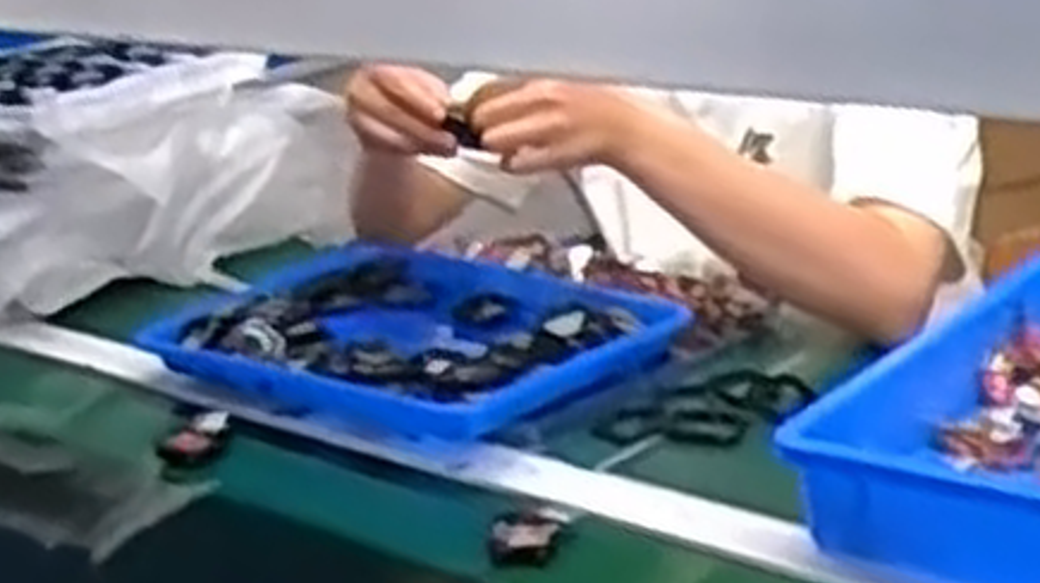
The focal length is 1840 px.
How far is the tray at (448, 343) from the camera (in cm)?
128.3
